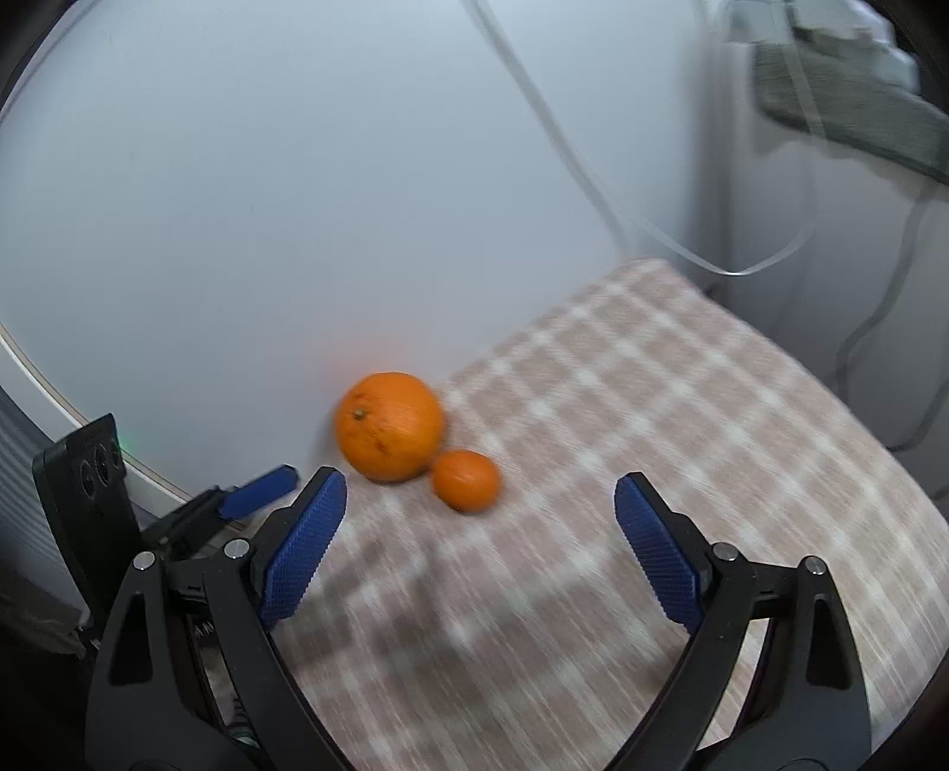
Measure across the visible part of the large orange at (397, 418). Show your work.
Real size ≈ 6.9 cm
Edge pixels: (352, 464), (428, 388)
Apparent size = √((428 - 352)² + (464 - 388)²) = 107 px
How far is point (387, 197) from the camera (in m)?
0.187
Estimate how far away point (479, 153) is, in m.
0.193
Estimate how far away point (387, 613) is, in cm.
17.4
